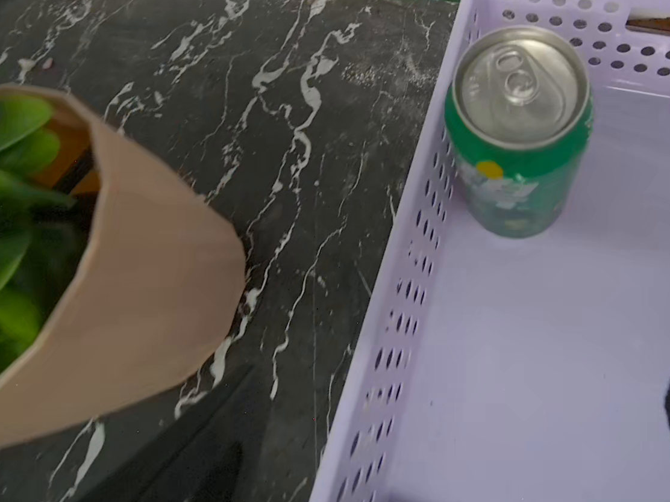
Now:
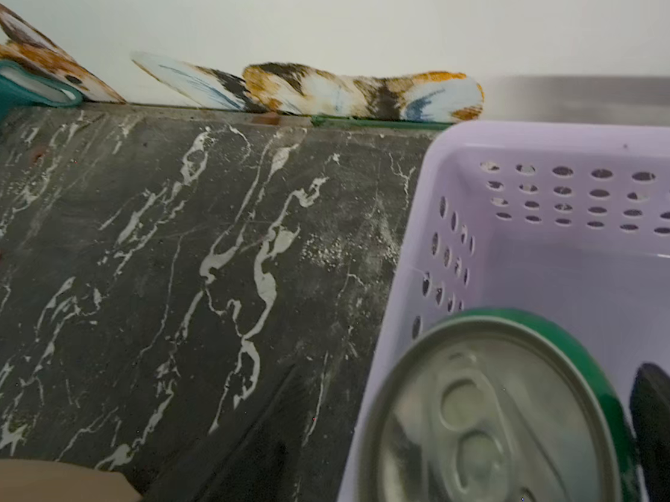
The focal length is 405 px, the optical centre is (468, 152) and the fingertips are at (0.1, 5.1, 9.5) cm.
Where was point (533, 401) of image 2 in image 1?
[546, 61]
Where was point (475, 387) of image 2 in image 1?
[517, 56]
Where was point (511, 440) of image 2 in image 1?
[536, 73]
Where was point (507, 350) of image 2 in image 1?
[532, 44]
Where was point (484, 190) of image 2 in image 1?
[501, 19]
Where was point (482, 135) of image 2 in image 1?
out of view
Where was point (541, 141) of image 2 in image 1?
out of view
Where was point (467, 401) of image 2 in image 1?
[513, 61]
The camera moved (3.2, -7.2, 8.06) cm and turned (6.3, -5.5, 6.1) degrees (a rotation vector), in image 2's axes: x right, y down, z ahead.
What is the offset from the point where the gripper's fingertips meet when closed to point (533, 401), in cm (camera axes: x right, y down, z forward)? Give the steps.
Same point in image 1: (546, 61)
Lens distortion: small, but non-square pixels can throw off triangulation
Estimated depth ≈ 8.8 cm
Right of the camera ≈ 1.4 cm
Down from the camera ≈ 5.1 cm
Offset = (right, down, depth) − fingertips = (1.4, 5.1, 8.8) − (0.1, 5.1, 9.5) = (1.3, 0.0, -0.7) cm
Between the fingers? yes
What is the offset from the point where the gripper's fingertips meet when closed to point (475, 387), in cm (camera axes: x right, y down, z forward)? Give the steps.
Same point in image 1: (517, 56)
Lens distortion: small, but non-square pixels can throw off triangulation
Estimated depth ≈ 9.3 cm
Right of the camera ≈ 0.2 cm
Down from the camera ≈ 5.1 cm
Offset = (right, down, depth) − fingertips = (0.2, 5.1, 9.3) − (0.1, 5.1, 9.5) = (0.1, 0.0, -0.2) cm
Between the fingers? yes
